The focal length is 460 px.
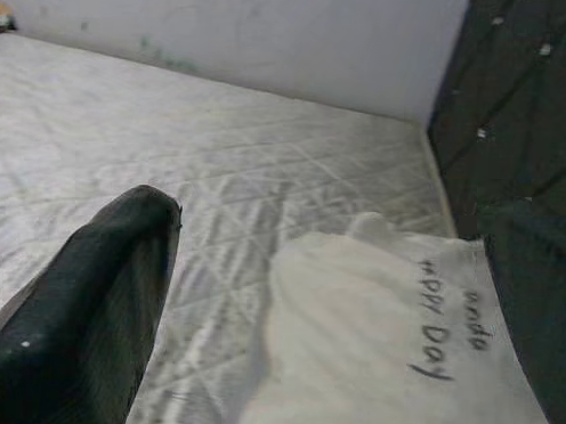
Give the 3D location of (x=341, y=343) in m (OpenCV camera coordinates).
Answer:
(0.050, 0.111, 0.398)

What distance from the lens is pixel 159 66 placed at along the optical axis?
1383 millimetres

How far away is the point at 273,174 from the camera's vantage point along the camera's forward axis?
3.131 ft

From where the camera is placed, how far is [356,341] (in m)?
0.402

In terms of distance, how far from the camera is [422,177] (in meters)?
1.047

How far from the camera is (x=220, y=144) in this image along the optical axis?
3.363 feet

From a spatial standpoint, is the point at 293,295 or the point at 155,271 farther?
the point at 293,295

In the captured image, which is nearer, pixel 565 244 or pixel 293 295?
pixel 565 244

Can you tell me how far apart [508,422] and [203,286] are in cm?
42.3

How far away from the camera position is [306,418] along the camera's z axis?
1.128 feet

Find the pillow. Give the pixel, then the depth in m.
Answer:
(386, 369), 0.389 m

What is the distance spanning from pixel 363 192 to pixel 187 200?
358 mm

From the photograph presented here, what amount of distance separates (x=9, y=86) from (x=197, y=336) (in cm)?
86.0

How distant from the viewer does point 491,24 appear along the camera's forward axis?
93.0cm

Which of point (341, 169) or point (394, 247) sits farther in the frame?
point (341, 169)

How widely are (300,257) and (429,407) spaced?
217 millimetres

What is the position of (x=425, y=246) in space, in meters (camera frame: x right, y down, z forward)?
(0.168, 0.041, 0.548)

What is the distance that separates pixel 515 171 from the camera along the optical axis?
68.4 cm
